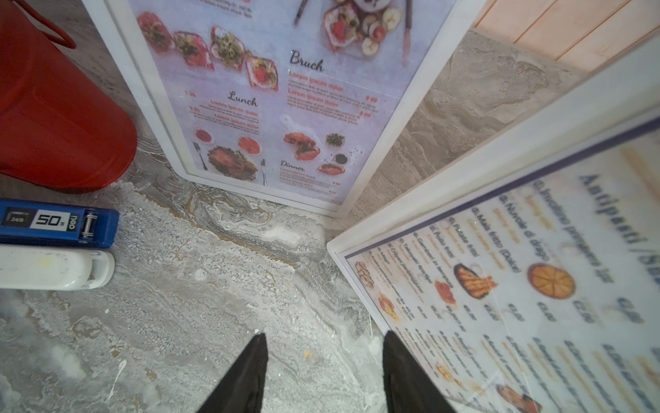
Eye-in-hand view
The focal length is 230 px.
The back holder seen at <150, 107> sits 0.170m from the gripper's fingertips.
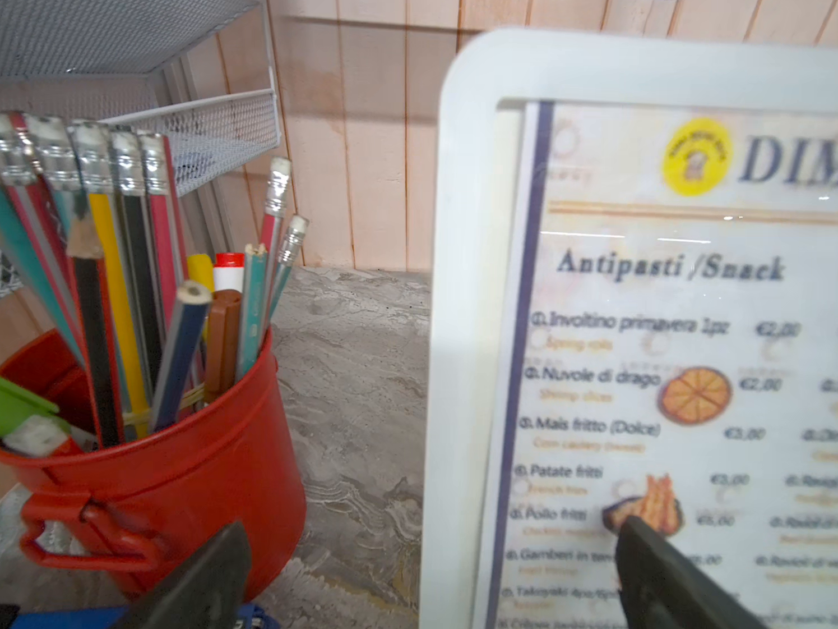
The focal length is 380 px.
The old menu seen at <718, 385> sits 0.075m from the gripper's fingertips.
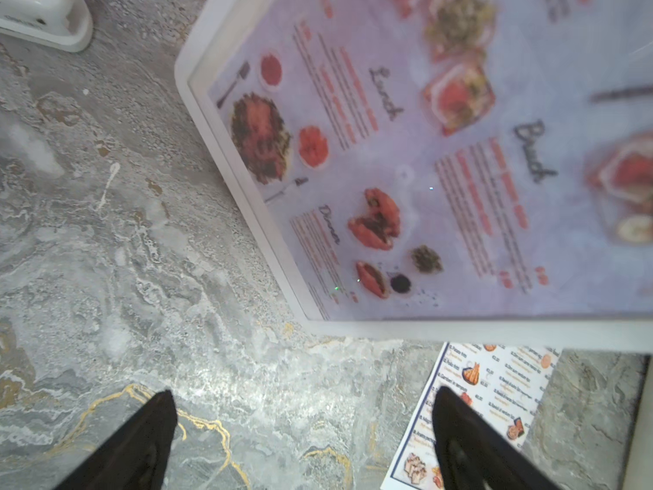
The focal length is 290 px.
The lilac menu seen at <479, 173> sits 0.088m from the gripper's fingertips.
